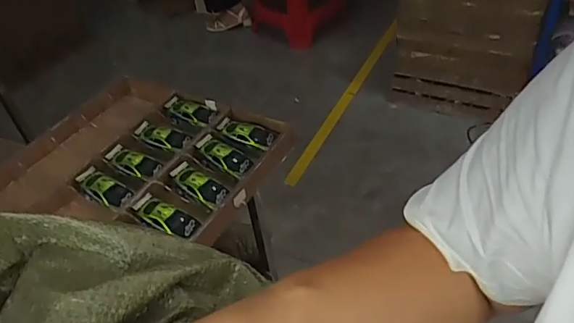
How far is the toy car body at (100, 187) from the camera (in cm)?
86.2
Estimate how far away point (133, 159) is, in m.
0.892
